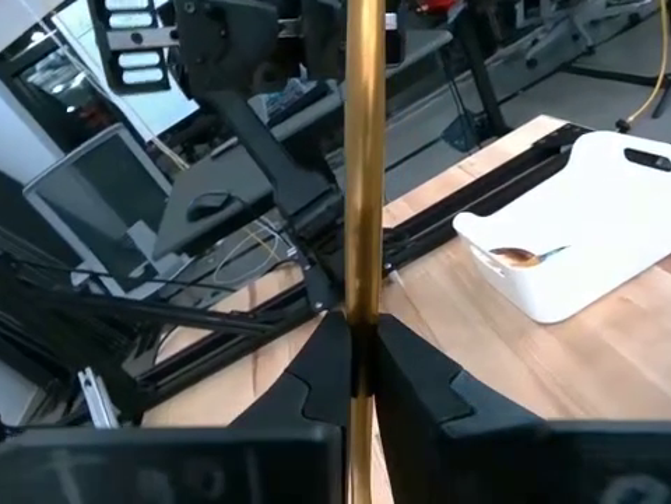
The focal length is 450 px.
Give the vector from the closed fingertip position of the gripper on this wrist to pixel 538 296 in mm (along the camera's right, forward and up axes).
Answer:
(179, 310, -22)

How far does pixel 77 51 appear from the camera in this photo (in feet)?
9.492

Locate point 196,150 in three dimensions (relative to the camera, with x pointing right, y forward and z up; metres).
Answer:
(-0.949, 3.056, 0.690)

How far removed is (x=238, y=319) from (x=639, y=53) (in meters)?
2.878

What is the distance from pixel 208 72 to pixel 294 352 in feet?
1.367

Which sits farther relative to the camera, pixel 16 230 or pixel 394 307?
pixel 16 230

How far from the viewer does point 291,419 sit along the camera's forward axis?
0.059 m

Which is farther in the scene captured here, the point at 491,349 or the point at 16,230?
the point at 16,230

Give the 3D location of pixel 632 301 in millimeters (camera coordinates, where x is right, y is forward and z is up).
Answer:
(269, 416, -45)

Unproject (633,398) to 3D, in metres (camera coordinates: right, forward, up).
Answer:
(0.229, 0.352, -0.112)

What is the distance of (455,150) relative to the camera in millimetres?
2691

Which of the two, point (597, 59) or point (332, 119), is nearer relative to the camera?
point (332, 119)

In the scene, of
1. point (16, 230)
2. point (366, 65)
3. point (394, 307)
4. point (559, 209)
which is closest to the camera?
point (366, 65)

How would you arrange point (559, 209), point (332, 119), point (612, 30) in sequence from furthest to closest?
point (612, 30)
point (332, 119)
point (559, 209)

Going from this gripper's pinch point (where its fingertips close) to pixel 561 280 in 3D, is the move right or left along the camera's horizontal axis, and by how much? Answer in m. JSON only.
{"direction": "right", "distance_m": 0.193}

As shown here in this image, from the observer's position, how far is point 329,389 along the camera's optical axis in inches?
2.68

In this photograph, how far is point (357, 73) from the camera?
87mm

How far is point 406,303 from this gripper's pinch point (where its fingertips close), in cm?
46.4

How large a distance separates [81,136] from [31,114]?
336 millimetres

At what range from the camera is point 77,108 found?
3.178 meters

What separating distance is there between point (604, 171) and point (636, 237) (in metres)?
0.120

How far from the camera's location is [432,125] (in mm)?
3165

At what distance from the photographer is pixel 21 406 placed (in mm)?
2639

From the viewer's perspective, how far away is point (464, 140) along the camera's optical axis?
265.1cm

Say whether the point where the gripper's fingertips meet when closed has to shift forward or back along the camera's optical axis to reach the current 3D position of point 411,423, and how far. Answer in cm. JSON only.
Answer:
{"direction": "back", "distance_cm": 4.0}

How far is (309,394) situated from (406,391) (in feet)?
0.051

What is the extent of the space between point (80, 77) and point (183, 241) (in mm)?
2814
